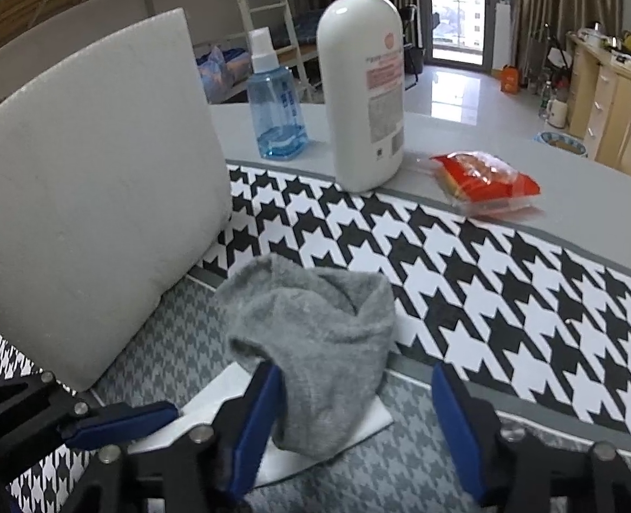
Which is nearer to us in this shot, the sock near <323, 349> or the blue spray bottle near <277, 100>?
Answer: the sock
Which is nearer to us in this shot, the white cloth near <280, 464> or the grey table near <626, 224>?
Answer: the white cloth
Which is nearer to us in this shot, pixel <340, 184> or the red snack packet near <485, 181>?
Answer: the red snack packet near <485, 181>
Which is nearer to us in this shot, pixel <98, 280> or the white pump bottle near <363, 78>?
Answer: pixel <98, 280>
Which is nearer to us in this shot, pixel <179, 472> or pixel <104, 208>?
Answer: pixel <179, 472>
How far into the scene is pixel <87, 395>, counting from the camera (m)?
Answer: 0.164 meters
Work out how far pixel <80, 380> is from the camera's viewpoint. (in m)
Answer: 0.159 meters
